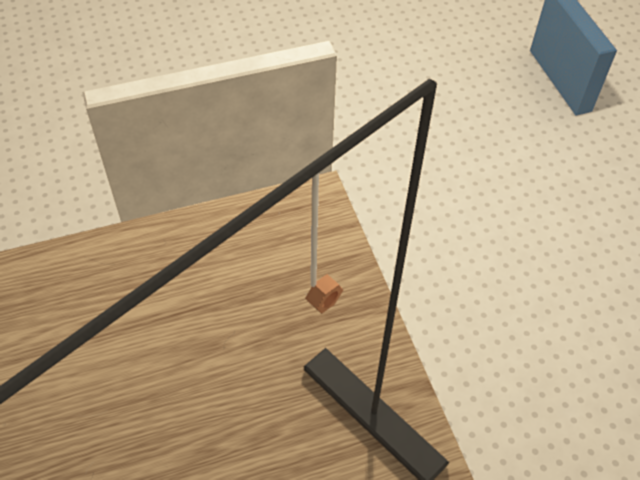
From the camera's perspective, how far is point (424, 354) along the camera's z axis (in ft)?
5.712

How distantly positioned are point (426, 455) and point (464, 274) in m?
1.173

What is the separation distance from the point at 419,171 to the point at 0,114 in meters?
1.931

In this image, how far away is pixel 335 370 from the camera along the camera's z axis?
76.9cm

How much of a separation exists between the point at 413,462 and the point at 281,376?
0.151 metres

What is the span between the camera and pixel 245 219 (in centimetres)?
35.5

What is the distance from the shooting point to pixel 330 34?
7.703ft

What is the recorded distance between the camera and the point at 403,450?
72.4 centimetres

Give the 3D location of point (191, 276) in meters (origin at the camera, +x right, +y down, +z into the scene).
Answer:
(-0.136, 0.038, 0.843)

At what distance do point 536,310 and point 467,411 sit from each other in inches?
12.05

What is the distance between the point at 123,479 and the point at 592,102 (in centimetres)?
178.5

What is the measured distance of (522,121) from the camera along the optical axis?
2.155 metres

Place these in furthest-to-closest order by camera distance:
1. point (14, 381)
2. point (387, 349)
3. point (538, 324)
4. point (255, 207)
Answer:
point (538, 324) > point (387, 349) > point (255, 207) > point (14, 381)

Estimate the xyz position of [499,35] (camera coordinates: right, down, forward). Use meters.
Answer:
(0.529, -0.603, 2.358)

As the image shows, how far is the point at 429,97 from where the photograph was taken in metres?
0.414

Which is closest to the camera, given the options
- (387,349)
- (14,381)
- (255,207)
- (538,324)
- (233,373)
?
(14,381)

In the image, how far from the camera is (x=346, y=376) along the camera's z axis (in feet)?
2.512

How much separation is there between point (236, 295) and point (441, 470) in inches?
10.67

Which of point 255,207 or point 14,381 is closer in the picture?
point 14,381

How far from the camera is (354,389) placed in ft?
2.487

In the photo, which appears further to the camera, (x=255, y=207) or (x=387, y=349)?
(x=387, y=349)

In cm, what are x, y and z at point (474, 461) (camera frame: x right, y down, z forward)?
(31.0, 44.4, 160.3)
